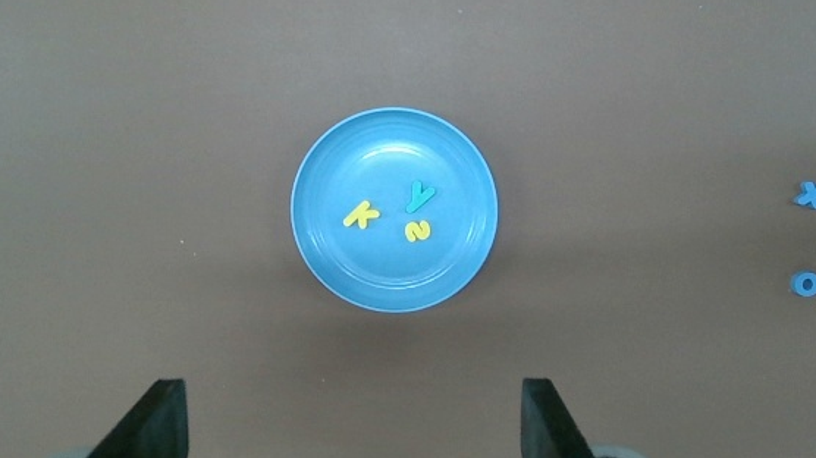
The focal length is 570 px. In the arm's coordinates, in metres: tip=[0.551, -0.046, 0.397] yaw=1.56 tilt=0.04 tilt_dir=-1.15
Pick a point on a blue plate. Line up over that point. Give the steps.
Blue plate: pixel (395, 200)
Where the gripper would land: (397, 197)
Error right in the image: about -0.002 m
Error up in the image: about -0.003 m
Image right, in the arm's axes = (cos(yaw), sin(yaw)) = (cos(1.56), sin(1.56)) = (0.011, 1.000)
Image up, in the arm's axes = (-sin(yaw), cos(yaw)) = (-1.000, 0.011)
Move = error right * image right + error up * image up = -0.002 * (0.011, 1.000) + (-0.003) * (-1.000, 0.011) = (0.003, -0.002) m
Target = tip + move = (0.551, -0.046) + (0.003, -0.002) = (0.554, -0.048) m
Length of the move = sqrt(0.003^2 + (-0.002)^2) = 0.004 m
Lined up before the move (within 0.02 m)? 0.004 < 0.02, so yes
